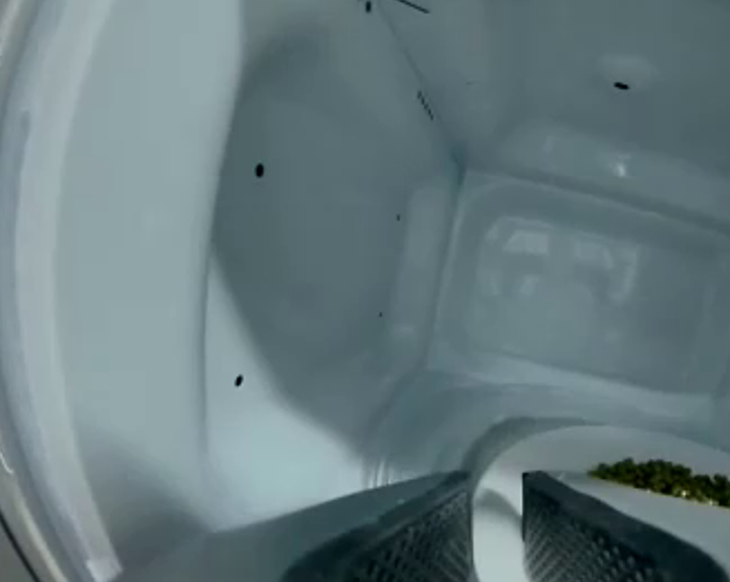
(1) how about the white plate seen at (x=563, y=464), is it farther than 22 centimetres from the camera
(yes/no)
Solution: no
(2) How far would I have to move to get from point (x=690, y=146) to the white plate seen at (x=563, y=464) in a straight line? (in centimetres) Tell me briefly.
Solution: The distance of point (x=690, y=146) from the white plate seen at (x=563, y=464) is about 18.1 centimetres.
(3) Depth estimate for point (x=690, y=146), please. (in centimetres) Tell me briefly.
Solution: Along the camera's viewing axis, point (x=690, y=146) is 11.6 centimetres out.
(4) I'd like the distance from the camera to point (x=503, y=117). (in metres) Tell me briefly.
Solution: Point (x=503, y=117) sits 0.165 metres from the camera.
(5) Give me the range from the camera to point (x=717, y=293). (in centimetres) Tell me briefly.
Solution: Measured from the camera, point (x=717, y=293) is 17.8 centimetres away.
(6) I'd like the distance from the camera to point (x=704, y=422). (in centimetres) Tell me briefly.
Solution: Measured from the camera, point (x=704, y=422) is 17.7 centimetres away.
